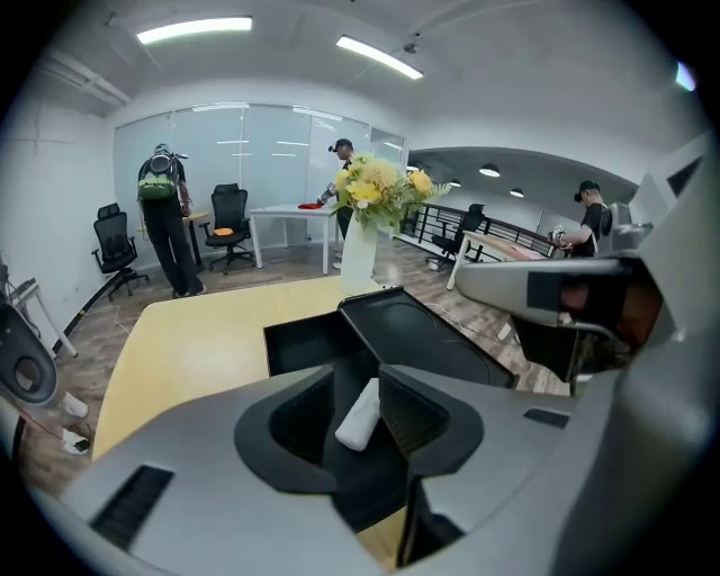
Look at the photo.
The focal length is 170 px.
**Question:** For this image, determine the depth of the open black box at x=302, y=339. Answer in mm. Answer in JSON.
**Answer:** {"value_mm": 233}

**Question:** Which has the lower depth value, pixel x=311, y=289 or the flat lid at x=433, y=339? Answer in JSON.
**Answer:** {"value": "flat lid at x=433, y=339"}

**Question:** Report the depth value at pixel x=285, y=154. Answer in mm. Answer in JSON.
**Answer:** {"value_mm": 2103}

**Question:** What's the distance to pixel x=377, y=171 from the camera position? Answer in mm. Answer in JSON.
**Answer:** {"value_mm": 232}

